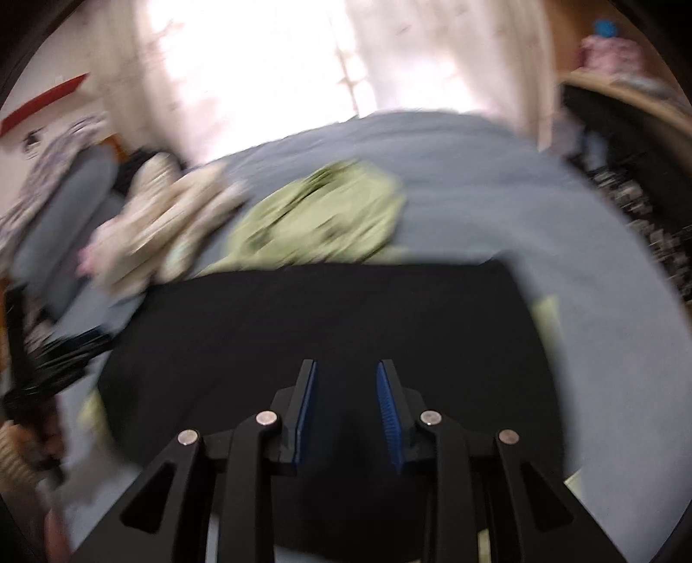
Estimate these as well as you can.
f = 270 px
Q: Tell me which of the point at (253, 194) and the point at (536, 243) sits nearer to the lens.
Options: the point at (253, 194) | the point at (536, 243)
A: the point at (536, 243)
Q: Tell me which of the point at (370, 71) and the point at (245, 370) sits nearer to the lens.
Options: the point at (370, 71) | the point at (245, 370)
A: the point at (245, 370)
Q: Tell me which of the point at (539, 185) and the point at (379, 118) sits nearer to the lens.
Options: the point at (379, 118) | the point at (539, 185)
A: the point at (539, 185)
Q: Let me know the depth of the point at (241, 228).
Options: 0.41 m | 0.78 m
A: 0.41 m
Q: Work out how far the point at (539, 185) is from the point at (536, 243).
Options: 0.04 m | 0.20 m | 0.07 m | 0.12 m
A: 0.20 m
